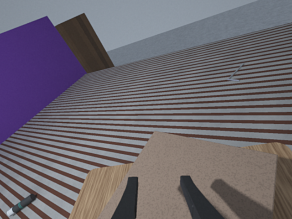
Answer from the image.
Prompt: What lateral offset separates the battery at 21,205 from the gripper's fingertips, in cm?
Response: 26.0 centimetres to the left

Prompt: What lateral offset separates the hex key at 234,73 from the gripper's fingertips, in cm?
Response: 20.3 centimetres to the right

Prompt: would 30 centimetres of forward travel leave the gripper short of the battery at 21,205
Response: nope

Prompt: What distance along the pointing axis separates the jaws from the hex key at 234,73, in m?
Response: 0.268 metres

